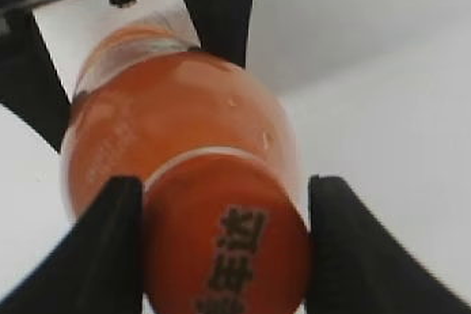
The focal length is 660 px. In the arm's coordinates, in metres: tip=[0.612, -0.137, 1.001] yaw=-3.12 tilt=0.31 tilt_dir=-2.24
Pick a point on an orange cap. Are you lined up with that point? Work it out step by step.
Orange cap: at (228, 260)
Where the gripper would land: (227, 232)
Offset right in the image ≈ -0.003 m
Offset up in the image ≈ 0.000 m
Image right, in the arm's axes = (cos(yaw), sin(yaw)) = (cos(-3.12), sin(-3.12)) = (-1.000, -0.022)
Image up, in the arm's axes = (-sin(yaw), cos(yaw)) = (0.022, -1.000)
Move = offset right * image right + offset up * image up = -0.003 * (-1.000, -0.022) + 0.000 * (0.022, -1.000) = (0.003, 0.000) m
Goal = tip + move = (0.612, -0.137) + (0.003, 0.000) = (0.615, -0.137) m
Length of the move = sqrt(0.003^2 + 0.000^2) = 0.003 m
Lined up (within 0.02 m)? 0.003 < 0.02, so yes
